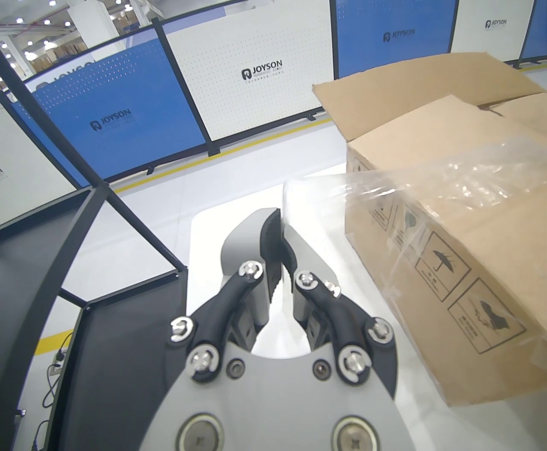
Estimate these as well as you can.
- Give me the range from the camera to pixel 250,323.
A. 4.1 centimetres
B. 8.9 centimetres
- B.
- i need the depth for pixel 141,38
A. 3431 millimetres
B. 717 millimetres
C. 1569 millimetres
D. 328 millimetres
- C.
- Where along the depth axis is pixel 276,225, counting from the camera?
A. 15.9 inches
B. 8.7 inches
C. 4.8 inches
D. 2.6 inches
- C.
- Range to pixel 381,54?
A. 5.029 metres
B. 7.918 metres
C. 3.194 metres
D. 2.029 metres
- D.
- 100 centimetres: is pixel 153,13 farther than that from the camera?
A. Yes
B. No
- A.
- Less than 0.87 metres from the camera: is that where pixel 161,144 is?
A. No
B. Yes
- A.
